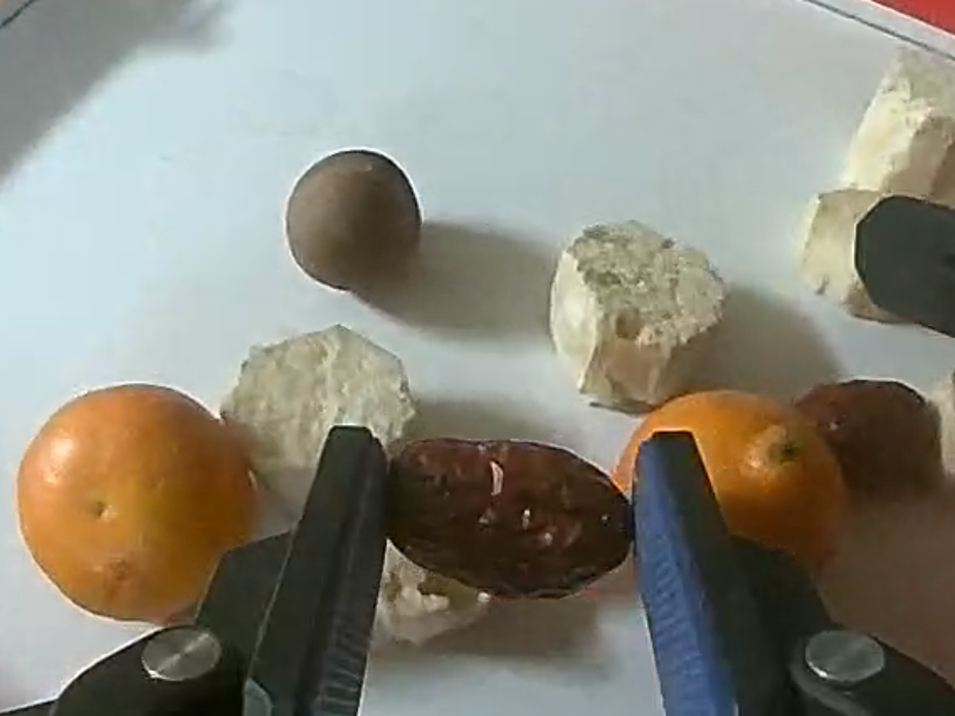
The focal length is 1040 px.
**Question:** Reading the picture upward from its lower edge, which comes last, the brown round fruit near x=355, y=219 or the dark red date?
1. the brown round fruit 2. the dark red date
**Answer:** 1

**Question:** Suppose the gripper picks items starting from the bottom of the frame and working up. Which of the dark red date or the brown round fruit near x=355, y=219 does it pick second?
1. the dark red date 2. the brown round fruit
**Answer:** 2

**Question:** Taking error as where the robot ended minus where it should be, in image x increasing rightward: if it should be at the brown round fruit near x=355, y=219 but ended at the dark red date, is the error negative or positive?
1. negative 2. positive
**Answer:** 2

**Question:** With the photo rotated by two full turns, is the brown round fruit near x=355, y=219 to the left or right of the dark red date?
1. left 2. right
**Answer:** 1

**Question:** Considering only the brown round fruit near x=355, y=219 and the dark red date, is the brown round fruit near x=355, y=219 in the background or the foreground?
1. the foreground 2. the background
**Answer:** 2

